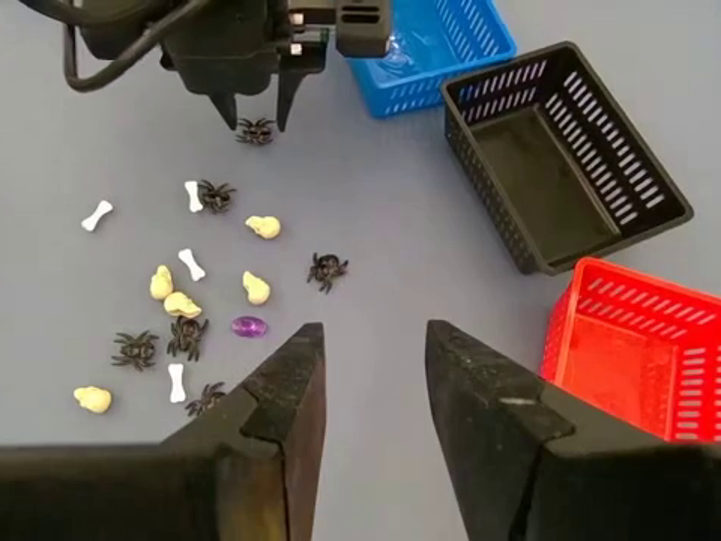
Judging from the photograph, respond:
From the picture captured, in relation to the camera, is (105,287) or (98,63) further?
(98,63)

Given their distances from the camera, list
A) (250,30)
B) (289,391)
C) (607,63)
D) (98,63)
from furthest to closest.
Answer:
(607,63) → (98,63) → (250,30) → (289,391)

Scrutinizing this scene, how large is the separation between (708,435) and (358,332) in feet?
0.722

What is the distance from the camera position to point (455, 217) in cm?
37.4

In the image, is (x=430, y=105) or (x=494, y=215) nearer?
(x=494, y=215)

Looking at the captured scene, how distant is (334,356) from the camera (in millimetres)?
331

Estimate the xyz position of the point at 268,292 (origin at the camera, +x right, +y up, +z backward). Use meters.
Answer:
(-0.064, -0.015, -0.333)

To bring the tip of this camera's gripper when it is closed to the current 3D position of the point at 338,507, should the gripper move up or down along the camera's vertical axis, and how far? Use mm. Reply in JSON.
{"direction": "down", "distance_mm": 128}

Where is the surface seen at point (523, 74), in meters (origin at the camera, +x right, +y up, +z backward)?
(0.122, 0.148, -0.376)

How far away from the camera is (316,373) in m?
0.081

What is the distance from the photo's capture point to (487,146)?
395 mm

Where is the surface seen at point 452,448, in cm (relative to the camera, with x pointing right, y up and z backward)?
(1.7, -3.2, -8.9)

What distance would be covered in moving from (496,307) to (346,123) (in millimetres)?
185

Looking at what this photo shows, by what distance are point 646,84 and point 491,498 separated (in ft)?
1.518

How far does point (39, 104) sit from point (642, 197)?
1.540 feet

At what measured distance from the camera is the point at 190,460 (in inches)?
1.33

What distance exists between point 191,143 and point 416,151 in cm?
17.9

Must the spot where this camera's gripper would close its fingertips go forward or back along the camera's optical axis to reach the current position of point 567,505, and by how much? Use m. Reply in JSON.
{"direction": "back", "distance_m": 0.054}

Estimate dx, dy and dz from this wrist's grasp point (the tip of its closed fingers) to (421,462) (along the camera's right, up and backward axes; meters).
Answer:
(0.036, -0.104, -0.203)

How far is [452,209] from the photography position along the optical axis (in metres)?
0.376

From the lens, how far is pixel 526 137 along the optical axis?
400 millimetres

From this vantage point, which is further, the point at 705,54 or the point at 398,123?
the point at 705,54

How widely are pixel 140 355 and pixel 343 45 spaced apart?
0.238m

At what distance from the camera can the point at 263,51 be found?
254mm

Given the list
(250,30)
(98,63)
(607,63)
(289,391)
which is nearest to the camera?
(289,391)

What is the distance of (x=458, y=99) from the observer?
1.204 feet

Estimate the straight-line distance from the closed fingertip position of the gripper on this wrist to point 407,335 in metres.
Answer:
0.234
